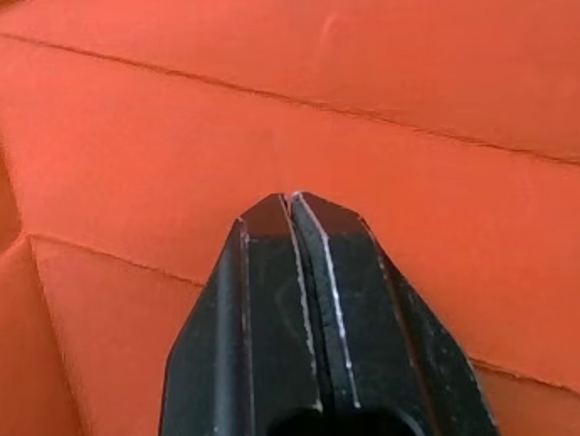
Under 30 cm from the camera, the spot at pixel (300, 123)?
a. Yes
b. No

a

